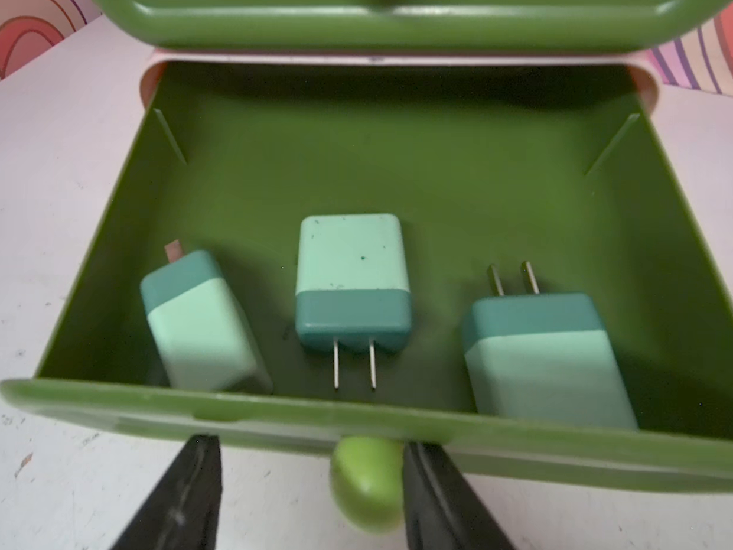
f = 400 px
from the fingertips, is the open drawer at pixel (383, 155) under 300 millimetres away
Yes.
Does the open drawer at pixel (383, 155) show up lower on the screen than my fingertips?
No.
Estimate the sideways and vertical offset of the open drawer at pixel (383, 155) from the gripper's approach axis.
Right 26 millimetres, up 39 millimetres.
